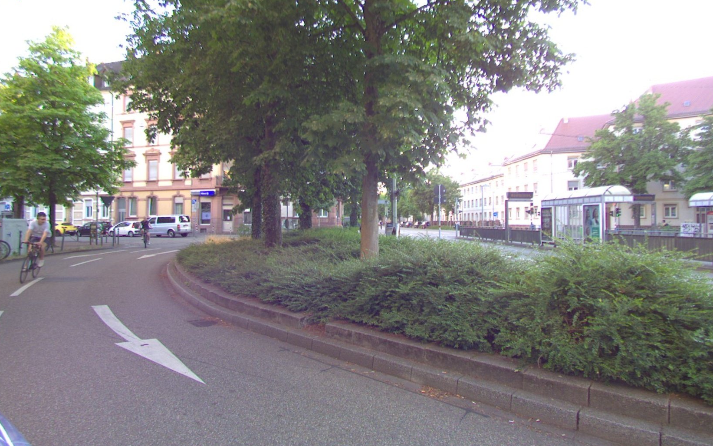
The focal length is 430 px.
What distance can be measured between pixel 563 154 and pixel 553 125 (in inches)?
294

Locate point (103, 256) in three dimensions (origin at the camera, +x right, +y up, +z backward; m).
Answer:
(-11.08, -1.42, -18.60)

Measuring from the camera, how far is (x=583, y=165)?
49.1 m

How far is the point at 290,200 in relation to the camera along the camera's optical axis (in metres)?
10.2

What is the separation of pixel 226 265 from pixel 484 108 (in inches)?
265

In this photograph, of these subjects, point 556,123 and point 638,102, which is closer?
point 638,102

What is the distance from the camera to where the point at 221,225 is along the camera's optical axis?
4215cm

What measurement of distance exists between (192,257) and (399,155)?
707cm

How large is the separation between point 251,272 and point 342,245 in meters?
5.01

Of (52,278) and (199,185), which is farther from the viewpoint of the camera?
(199,185)

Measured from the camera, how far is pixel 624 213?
5290cm

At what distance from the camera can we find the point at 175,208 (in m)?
44.2

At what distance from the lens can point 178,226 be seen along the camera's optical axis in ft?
124

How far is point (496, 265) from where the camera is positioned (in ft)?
16.9

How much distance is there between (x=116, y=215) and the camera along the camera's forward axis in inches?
1811

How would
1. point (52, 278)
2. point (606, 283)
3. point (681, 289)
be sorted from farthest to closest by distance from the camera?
1. point (52, 278)
2. point (606, 283)
3. point (681, 289)

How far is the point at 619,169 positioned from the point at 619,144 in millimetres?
4076

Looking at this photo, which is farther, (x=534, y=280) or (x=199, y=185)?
(x=199, y=185)

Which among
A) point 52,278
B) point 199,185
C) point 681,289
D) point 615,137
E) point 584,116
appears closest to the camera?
point 681,289

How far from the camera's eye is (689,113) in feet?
162

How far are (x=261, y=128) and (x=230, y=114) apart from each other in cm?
218

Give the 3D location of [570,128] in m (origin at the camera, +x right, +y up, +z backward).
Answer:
(28.39, 12.26, -58.30)

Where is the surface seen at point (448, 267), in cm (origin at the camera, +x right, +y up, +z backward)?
(112, -53, -538)
